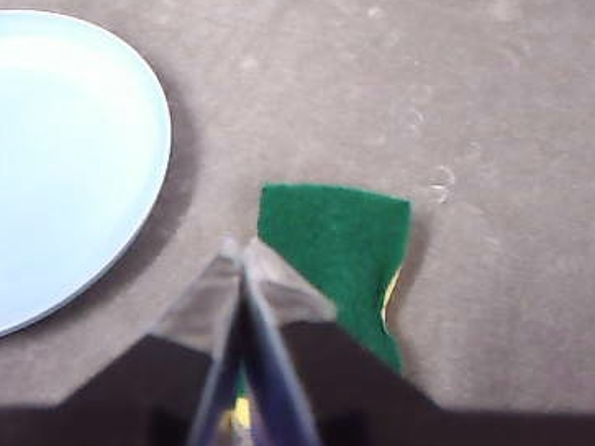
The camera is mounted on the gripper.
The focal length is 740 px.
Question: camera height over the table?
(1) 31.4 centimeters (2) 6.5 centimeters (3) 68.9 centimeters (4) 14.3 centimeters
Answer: (1) 31.4 centimeters

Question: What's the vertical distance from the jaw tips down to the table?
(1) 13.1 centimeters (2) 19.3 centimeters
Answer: (2) 19.3 centimeters

